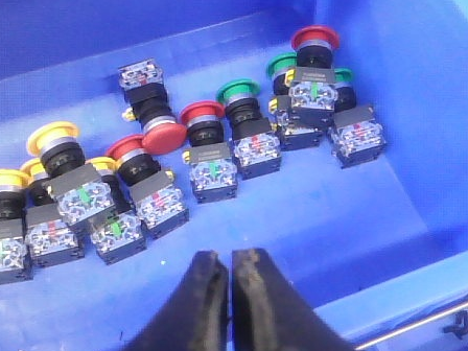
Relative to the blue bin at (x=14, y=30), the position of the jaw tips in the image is lower.
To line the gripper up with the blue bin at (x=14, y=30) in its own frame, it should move 165 mm left and 30 mm up.
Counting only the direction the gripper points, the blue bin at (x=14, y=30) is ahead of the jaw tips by 330 mm.
